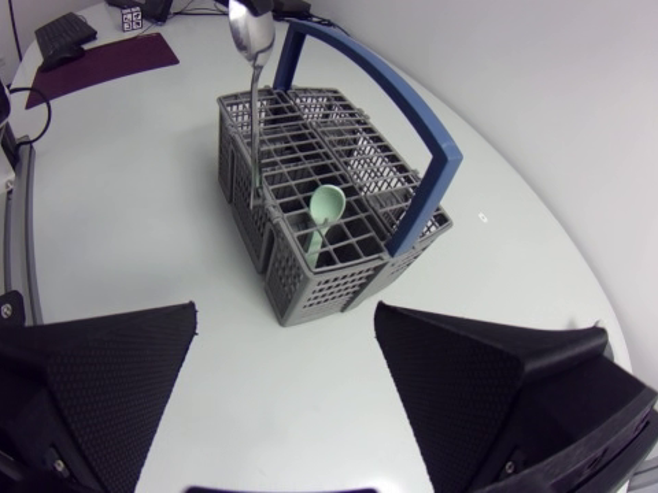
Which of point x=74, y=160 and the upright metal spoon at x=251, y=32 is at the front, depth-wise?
the upright metal spoon at x=251, y=32
